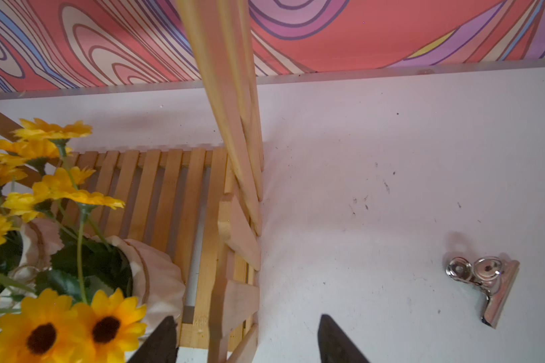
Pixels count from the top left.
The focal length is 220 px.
How far do I need to slide sideways to line up with the metal clip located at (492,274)?
22.1 centimeters to the right
how far in front of the tool tip is the metal clip, along the approach
9.4 centimeters
